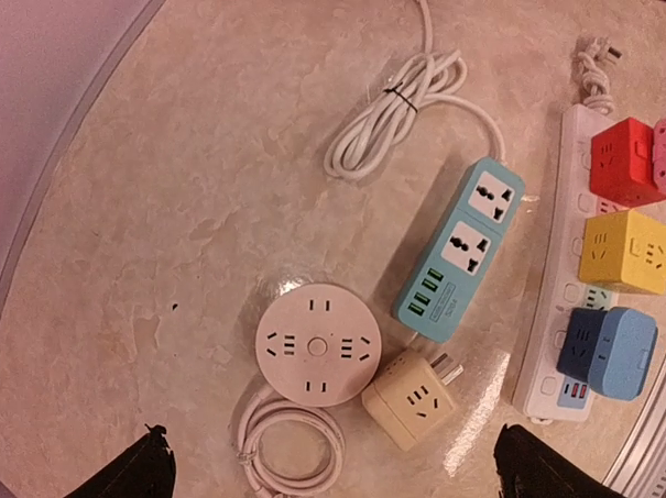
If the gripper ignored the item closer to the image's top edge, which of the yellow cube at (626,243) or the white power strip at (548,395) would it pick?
The white power strip.
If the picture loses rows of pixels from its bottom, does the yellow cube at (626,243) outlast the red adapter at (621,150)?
No.
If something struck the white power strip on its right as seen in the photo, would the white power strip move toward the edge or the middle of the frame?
The middle.
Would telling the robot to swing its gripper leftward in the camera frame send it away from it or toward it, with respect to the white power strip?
Away from it.
